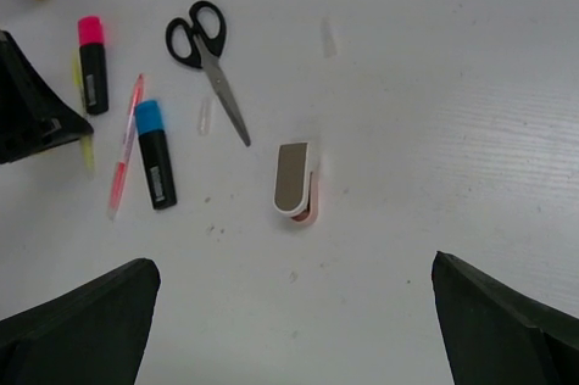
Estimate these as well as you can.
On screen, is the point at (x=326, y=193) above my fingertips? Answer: yes
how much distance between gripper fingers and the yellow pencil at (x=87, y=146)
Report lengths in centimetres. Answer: 42
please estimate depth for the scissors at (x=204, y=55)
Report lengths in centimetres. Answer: 46
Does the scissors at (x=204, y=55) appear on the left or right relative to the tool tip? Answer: left
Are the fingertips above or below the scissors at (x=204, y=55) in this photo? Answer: below
